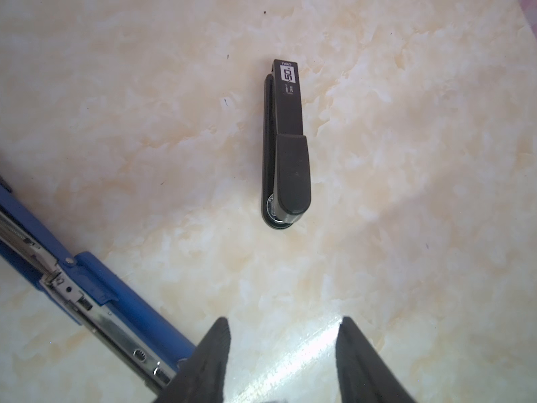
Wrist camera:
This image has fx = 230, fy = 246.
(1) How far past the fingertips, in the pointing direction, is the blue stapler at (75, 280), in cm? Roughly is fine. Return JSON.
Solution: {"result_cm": 7}
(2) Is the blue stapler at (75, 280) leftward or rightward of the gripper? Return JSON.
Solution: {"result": "left"}
